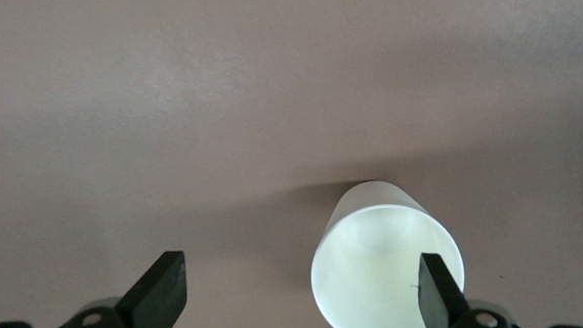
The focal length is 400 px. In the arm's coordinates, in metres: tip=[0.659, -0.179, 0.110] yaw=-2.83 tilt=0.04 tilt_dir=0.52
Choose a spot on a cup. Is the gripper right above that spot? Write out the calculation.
Cup: pixel (379, 232)
Spot straight below the gripper: (319, 196)
Error right in the image: about 0.042 m
Error up in the image: about -0.025 m
Image right, in the arm's axes = (cos(yaw), sin(yaw)) = (cos(-2.83), sin(-2.83)) = (-0.952, -0.307)
Image up, in the arm's axes = (-sin(yaw), cos(yaw)) = (0.307, -0.952)
Move = error right * image right + error up * image up = 0.042 * (-0.952, -0.307) + (-0.025) * (0.307, -0.952) = (-0.048, 0.011) m
New position = tip + move = (0.659, -0.179) + (-0.048, 0.011) = (0.611, -0.168) m
Distance to move = sqrt((-0.048)^2 + 0.011^2) = 0.049 m
Lined up (within 0.02 m)? 0.049 >= 0.02, so no
